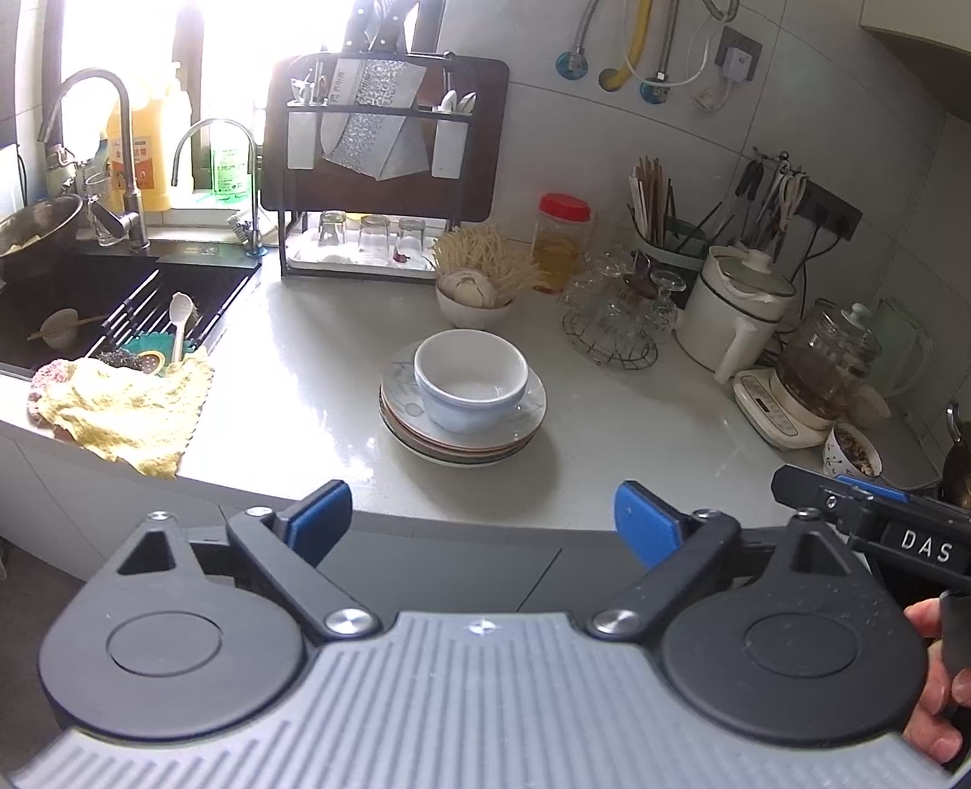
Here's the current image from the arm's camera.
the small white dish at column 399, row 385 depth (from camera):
0.506 metres
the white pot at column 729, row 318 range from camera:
0.670 metres
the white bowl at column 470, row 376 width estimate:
0.119 metres
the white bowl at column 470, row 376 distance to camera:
0.529 metres
